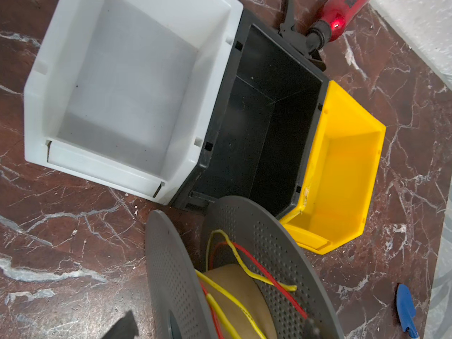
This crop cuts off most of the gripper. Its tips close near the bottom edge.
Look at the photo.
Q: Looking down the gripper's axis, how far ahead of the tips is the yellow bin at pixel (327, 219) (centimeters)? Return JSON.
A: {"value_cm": 23.6}
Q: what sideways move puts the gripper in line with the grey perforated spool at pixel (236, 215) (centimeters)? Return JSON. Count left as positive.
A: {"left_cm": -1.9}
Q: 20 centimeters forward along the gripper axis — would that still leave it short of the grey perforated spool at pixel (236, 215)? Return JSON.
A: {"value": false}
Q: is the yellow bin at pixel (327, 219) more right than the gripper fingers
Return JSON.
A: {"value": true}
